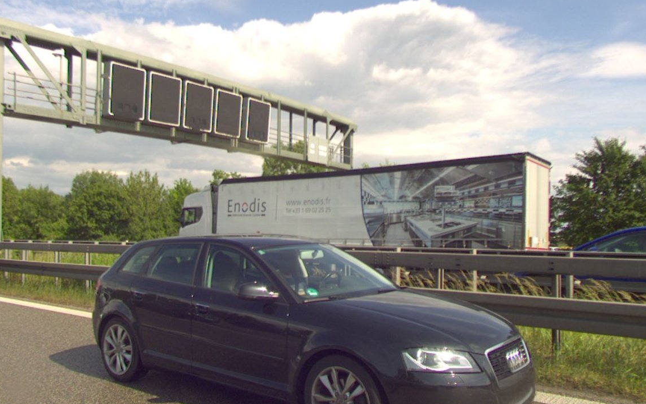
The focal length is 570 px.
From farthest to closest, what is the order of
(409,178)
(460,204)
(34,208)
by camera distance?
(34,208) → (409,178) → (460,204)

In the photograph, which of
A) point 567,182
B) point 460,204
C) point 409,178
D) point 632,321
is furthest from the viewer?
point 409,178

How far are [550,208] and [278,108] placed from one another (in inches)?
555

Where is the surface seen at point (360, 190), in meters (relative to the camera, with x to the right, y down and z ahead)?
(1.35, -0.42, 21.43)

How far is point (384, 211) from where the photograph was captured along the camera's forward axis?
20.7m

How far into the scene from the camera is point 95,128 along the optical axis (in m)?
19.7

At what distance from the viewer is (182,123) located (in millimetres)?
22006

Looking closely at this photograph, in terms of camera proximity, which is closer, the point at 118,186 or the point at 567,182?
the point at 567,182

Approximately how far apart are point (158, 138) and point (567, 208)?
14715mm

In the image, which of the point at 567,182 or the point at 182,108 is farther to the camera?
the point at 182,108

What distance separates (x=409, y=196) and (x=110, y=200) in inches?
1709

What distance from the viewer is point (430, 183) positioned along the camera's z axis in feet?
65.1

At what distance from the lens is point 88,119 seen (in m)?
19.1

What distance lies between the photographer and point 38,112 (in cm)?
1764

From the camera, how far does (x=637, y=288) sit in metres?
7.72

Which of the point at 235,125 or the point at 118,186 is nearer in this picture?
the point at 235,125

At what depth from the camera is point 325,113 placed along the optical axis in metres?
31.0

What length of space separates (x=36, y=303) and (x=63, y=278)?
0.85m

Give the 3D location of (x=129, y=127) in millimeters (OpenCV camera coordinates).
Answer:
(-7205, -2704, 20492)

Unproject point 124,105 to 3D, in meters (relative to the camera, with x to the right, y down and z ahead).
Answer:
(-7.06, -3.32, 19.60)

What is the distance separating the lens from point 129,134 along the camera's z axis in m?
21.2

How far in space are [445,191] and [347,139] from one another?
14257mm

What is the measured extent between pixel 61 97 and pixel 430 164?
41.6 ft
